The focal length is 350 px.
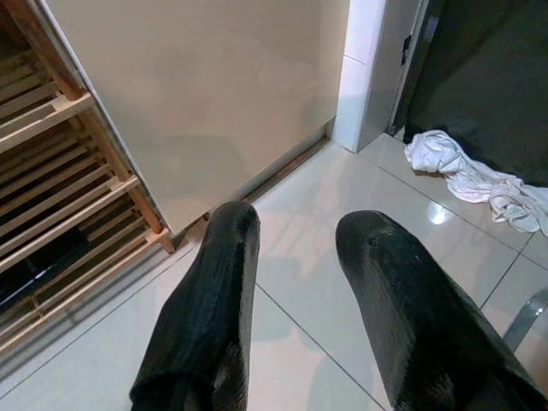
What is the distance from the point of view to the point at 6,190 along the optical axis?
1.979ft

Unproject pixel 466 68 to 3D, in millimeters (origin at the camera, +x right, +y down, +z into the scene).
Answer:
(452, -314, 812)

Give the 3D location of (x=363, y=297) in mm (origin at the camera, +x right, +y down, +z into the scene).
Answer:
(22, 24, 86)

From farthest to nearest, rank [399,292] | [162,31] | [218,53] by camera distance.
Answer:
[218,53] > [162,31] > [399,292]

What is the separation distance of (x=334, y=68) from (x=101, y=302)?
0.774 meters

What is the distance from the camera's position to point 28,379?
2.316ft

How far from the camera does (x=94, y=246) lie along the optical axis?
751 mm

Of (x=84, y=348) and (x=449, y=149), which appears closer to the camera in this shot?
(x=84, y=348)

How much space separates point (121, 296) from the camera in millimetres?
799

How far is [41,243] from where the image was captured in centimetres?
60.6

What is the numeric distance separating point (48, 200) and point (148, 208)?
175mm

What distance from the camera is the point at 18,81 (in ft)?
1.675

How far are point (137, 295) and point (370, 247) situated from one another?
821 millimetres

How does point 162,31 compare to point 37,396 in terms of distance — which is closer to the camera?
point 162,31

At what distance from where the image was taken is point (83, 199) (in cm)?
62.8

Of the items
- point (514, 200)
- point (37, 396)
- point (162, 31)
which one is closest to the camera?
point (162, 31)

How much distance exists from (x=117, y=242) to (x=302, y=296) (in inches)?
17.18

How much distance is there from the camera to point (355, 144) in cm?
97.6

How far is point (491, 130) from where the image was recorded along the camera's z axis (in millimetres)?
860

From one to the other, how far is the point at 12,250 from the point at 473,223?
99.4 cm

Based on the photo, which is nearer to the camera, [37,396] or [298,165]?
[37,396]

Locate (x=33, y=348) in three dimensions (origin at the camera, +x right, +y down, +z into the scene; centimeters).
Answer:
(-51.6, 31.5, 74.2)

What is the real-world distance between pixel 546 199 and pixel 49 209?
3.561 feet
